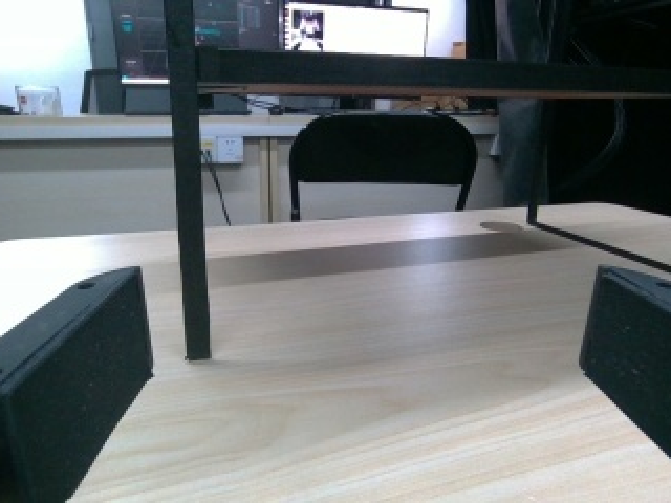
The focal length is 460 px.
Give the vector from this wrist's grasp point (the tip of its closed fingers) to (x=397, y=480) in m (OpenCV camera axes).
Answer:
(0.017, 0.080, 0.059)

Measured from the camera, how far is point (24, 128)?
1.229 meters

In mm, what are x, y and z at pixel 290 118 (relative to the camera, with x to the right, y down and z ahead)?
(-164, -481, 1644)

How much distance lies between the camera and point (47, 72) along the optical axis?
3.468m

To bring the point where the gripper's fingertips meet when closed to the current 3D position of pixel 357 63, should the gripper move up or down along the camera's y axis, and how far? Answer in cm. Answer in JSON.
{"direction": "up", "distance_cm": 11.5}

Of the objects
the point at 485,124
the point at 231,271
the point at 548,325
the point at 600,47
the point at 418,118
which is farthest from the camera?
the point at 485,124

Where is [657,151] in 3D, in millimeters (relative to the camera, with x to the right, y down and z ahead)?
(938, -291, 1349)

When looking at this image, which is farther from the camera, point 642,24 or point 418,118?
point 642,24

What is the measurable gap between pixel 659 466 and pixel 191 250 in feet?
0.714

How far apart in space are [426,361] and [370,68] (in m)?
0.171

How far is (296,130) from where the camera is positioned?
5.260 ft

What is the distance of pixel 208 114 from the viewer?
1.685 meters

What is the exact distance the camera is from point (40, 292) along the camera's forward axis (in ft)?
1.170

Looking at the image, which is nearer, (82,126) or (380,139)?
(380,139)

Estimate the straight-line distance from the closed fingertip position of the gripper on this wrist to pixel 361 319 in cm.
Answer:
20.0

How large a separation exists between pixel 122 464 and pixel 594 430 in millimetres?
201

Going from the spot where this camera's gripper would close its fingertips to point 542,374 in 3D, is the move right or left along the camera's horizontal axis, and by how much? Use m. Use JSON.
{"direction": "right", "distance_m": 0.105}

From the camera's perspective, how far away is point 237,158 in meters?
1.578

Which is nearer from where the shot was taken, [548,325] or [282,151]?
[548,325]

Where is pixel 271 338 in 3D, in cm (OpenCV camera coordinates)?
(-4.0, 5.4, 28.1)

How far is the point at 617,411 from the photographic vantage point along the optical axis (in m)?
0.214

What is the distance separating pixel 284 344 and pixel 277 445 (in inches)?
3.43

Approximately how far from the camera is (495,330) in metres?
0.297

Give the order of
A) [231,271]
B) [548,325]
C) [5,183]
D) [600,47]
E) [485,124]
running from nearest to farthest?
[548,325] < [231,271] < [5,183] < [600,47] < [485,124]

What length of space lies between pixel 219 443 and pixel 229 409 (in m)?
0.023

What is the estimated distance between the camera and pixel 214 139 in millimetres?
1536
